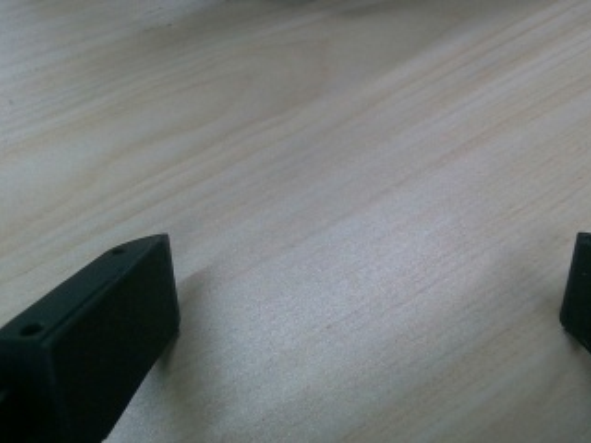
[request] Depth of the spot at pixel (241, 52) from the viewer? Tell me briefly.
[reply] The range from the camera to the spot at pixel (241, 52) is 0.135 metres.
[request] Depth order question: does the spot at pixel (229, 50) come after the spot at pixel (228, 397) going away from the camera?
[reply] yep
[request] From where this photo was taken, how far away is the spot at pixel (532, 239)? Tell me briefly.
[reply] The spot at pixel (532, 239) lies at roughly 0.100 metres from the camera.
